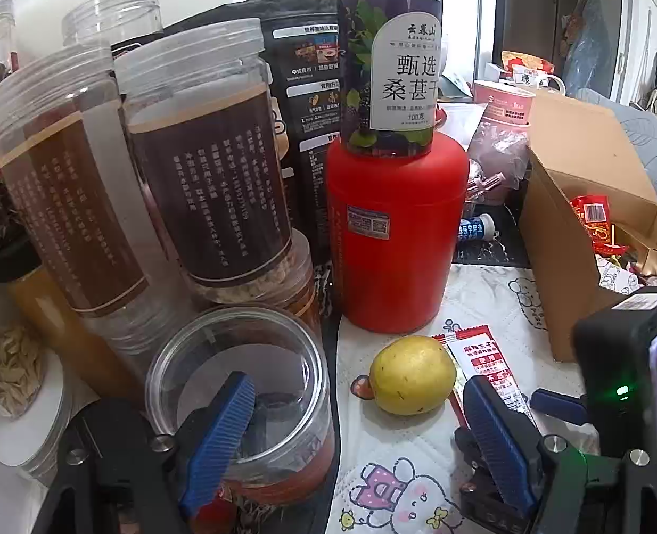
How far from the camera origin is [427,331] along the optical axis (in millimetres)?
265

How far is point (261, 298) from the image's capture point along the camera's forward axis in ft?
0.504

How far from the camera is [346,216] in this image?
0.211 m

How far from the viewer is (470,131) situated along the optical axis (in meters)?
0.348

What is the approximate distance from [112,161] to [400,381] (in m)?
0.188

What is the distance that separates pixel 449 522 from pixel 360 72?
26.3cm

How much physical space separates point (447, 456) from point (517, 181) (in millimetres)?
325

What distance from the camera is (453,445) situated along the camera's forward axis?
18.5 centimetres

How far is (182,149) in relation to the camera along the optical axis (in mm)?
98

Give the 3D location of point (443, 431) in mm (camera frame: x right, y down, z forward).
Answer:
(78, 113, 194)

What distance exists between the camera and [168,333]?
146mm

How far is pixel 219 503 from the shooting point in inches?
5.64

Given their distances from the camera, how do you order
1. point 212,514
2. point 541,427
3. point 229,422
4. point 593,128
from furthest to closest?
point 593,128
point 541,427
point 212,514
point 229,422

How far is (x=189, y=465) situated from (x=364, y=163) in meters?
0.169

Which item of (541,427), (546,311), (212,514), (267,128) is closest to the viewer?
(267,128)

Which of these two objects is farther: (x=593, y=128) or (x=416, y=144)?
(x=593, y=128)

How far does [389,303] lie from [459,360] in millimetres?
71

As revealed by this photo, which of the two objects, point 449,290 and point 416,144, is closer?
point 416,144

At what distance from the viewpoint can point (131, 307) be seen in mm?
123

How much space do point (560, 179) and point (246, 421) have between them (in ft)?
1.415

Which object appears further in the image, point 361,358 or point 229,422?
point 361,358

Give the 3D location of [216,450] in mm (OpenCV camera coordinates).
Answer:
(-33, 51, 79)

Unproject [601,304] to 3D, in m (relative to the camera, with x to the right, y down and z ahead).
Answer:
(0.196, 0.024, 0.174)
